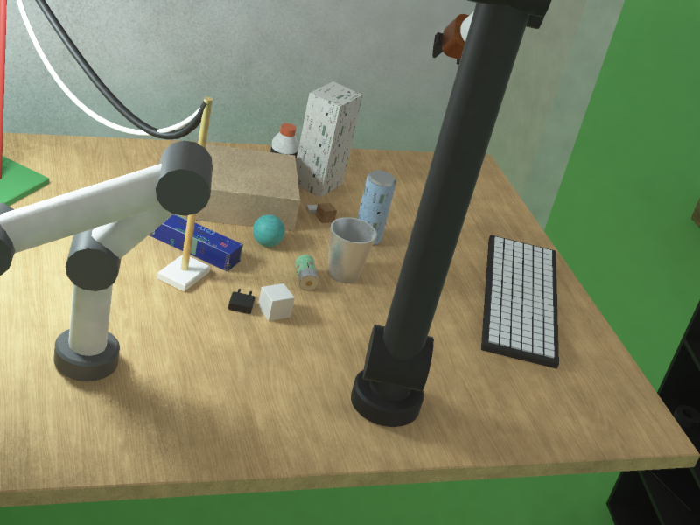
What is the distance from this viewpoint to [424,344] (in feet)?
5.314

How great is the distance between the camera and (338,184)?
7.249 ft

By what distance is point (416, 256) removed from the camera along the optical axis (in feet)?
4.929

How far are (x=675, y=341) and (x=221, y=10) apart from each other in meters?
2.139

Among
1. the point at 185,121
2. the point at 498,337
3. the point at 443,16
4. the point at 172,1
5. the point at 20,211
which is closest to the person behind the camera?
the point at 20,211

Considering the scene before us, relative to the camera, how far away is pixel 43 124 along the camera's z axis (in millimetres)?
2297

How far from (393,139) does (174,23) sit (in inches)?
22.63

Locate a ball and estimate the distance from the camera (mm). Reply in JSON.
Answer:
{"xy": [269, 230], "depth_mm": 1954}

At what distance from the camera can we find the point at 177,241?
6.311 feet

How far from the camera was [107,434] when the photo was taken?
1535 mm

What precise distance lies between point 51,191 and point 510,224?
88.2 centimetres

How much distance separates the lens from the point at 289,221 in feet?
6.681

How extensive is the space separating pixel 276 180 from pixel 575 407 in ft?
2.219

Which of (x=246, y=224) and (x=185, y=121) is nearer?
(x=185, y=121)

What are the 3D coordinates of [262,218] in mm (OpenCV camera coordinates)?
(-154, -77, 1967)

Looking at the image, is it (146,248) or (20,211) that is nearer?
(20,211)

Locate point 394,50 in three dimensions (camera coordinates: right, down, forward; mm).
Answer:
(95, -455, 2407)

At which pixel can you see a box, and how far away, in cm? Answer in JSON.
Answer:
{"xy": [326, 137], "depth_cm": 210.2}

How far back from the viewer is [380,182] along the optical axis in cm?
198.7
